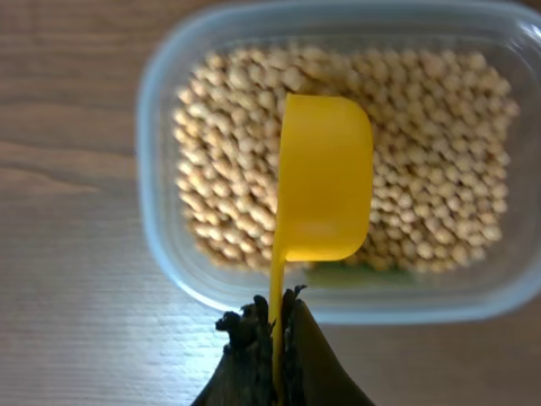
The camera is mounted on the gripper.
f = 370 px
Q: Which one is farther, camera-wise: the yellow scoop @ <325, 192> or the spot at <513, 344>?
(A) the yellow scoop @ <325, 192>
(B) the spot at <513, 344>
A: B
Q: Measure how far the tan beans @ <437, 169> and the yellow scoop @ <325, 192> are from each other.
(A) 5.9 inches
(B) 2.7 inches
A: B
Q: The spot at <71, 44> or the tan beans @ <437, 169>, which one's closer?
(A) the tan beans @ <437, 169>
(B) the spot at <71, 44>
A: A
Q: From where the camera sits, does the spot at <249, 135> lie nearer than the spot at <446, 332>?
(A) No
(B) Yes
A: B
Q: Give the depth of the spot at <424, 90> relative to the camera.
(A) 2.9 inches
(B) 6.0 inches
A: B
